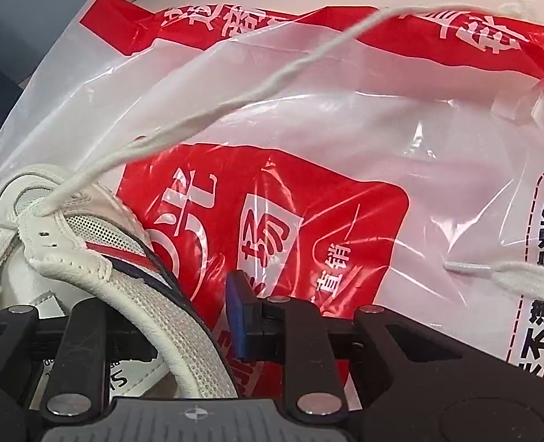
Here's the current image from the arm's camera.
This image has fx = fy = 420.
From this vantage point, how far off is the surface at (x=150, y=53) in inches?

About 8.7 inches

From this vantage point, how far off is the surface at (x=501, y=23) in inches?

About 4.9 inches

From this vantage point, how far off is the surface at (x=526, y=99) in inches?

About 5.1 inches

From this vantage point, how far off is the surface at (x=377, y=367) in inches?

About 3.1 inches

